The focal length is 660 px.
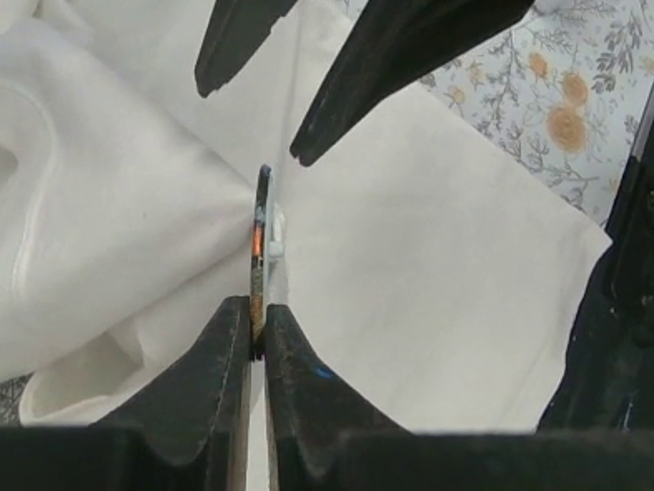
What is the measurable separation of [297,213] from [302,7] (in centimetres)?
14.5

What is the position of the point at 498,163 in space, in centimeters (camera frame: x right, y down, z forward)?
(12.5, -6.0, 49.1)

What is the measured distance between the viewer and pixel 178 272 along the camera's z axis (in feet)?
0.609

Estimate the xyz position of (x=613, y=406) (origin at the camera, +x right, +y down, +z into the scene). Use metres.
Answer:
(0.206, 0.116, 0.492)

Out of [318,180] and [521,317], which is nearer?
[318,180]

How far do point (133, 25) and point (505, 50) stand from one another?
29.5 cm

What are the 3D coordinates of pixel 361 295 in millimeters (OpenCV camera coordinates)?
(21, 31, 415)

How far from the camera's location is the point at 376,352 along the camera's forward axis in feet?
1.349

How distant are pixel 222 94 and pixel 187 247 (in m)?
0.241

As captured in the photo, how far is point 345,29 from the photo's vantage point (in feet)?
1.492

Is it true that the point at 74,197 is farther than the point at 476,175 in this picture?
No

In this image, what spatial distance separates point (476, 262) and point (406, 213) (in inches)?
2.42

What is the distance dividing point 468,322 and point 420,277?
45mm

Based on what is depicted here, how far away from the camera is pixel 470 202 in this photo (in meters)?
0.470

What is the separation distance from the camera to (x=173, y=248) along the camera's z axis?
0.183 metres

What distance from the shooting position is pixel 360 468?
40mm

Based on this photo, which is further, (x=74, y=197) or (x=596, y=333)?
(x=596, y=333)

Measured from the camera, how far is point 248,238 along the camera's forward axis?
0.175 metres

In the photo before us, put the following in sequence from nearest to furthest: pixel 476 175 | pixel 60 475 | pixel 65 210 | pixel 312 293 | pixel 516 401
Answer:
1. pixel 60 475
2. pixel 65 210
3. pixel 312 293
4. pixel 516 401
5. pixel 476 175

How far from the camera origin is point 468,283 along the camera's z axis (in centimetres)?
45.3

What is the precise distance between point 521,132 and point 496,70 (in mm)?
52

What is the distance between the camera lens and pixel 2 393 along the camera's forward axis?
0.310 metres

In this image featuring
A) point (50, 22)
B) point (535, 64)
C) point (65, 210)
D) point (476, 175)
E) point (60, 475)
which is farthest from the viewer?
point (535, 64)
